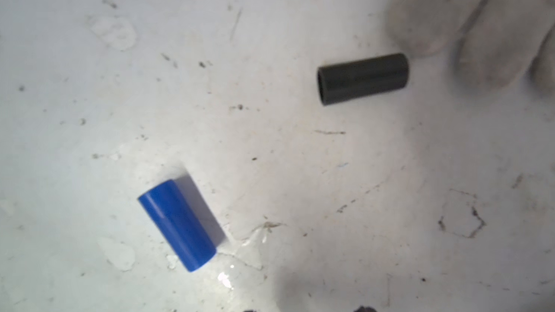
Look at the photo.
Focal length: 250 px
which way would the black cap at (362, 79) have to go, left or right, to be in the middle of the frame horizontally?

left

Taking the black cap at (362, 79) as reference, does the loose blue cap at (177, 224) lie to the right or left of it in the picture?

left

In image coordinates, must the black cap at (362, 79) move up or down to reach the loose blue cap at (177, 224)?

down

